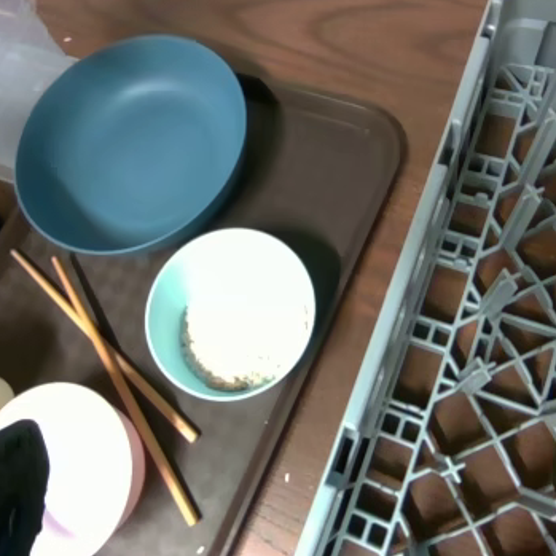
Operator: Determine whether the dark-blue bowl @ (133, 134) or the white bowl @ (236, 278) is closer to the gripper's fingertip.
a) the white bowl b) the dark-blue bowl
Robot: a)
